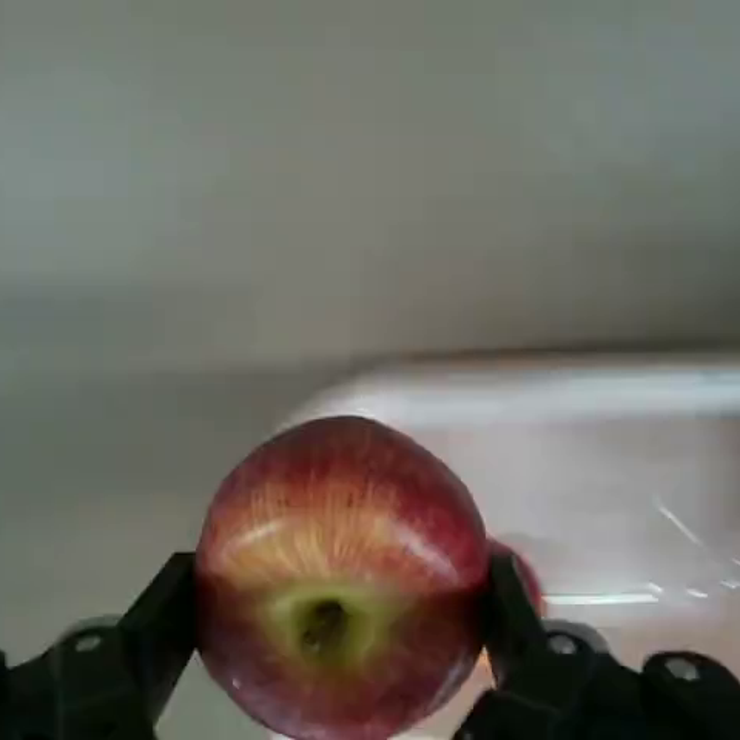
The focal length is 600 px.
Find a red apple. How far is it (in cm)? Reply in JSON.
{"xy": [341, 554], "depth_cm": 12.2}
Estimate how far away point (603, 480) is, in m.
0.395
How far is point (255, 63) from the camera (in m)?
0.331
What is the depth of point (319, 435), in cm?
13.8
